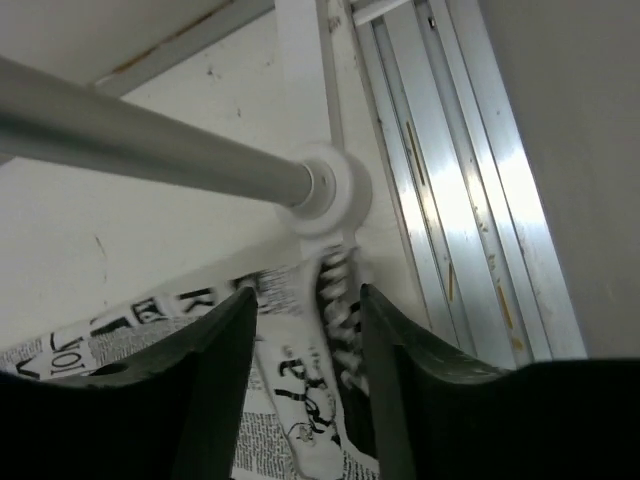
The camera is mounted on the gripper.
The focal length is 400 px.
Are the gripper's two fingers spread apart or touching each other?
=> Spread apart
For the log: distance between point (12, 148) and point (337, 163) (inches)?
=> distance from point (12, 148) to point (337, 163) is roughly 6.1 inches
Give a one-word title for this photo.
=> Closet
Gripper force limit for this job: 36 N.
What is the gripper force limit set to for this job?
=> The gripper force limit is set to 36 N.
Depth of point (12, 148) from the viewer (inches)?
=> The distance between the camera and point (12, 148) comes out to 3.8 inches.
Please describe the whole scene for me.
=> A metal rod meets a round white mount on a pale surface, with metal tracks running along the right side. Below the rod, two dark gripper fingers are next to a white fabric-like item printed with black lettering. The pale surface has some scuffs, and there are bits of debris in the tracks.
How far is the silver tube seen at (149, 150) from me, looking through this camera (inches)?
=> The silver tube seen at (149, 150) is at a depth of 4.8 inches.
